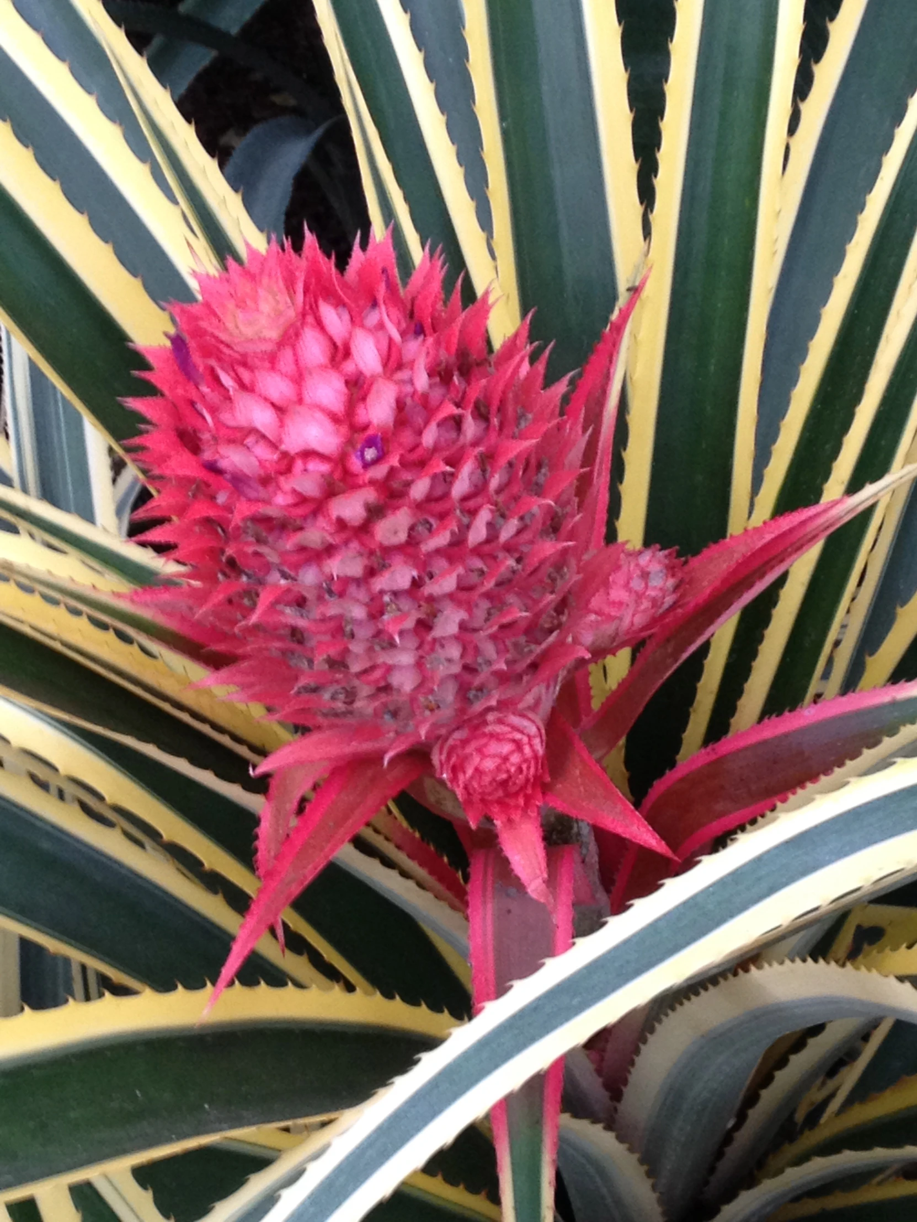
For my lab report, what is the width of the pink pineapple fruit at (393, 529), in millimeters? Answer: It measures about 114 millimeters.
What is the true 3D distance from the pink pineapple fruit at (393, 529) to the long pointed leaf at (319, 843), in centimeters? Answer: Roughly 7.8 centimeters in a straight line.
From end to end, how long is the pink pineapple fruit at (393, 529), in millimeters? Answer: Best guess, 169 millimeters.
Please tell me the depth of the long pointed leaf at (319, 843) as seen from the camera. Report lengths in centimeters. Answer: Somewhere near 34.8 centimeters.
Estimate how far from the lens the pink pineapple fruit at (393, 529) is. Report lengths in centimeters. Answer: Looks like 33.3 centimeters.
